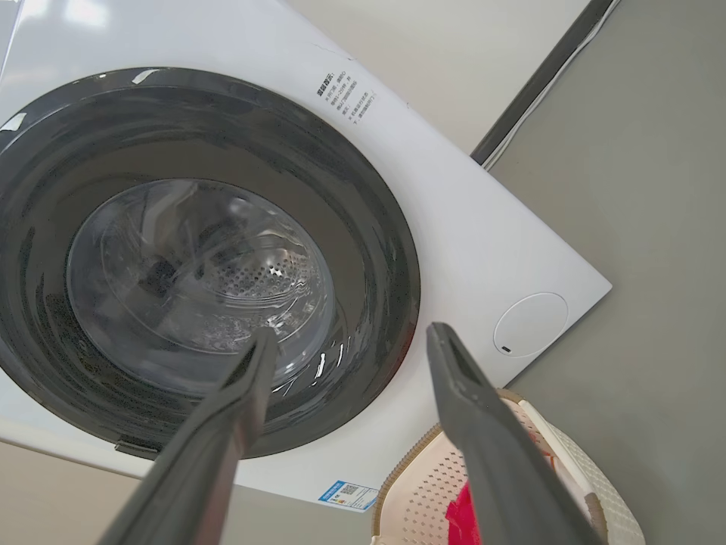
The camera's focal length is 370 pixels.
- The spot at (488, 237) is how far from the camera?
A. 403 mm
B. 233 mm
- A
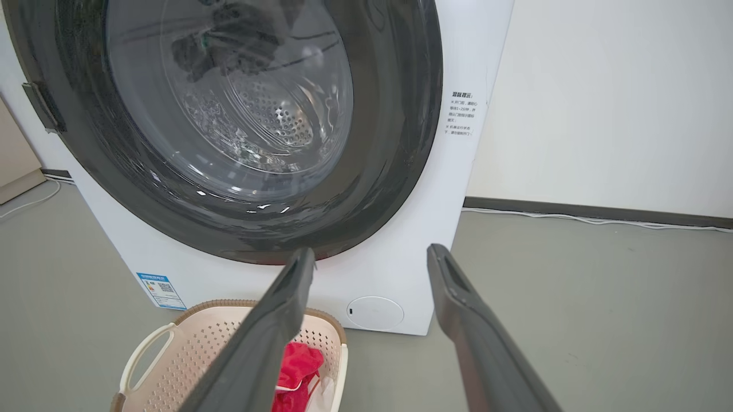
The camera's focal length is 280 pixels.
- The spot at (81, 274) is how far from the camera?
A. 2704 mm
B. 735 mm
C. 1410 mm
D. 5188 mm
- B
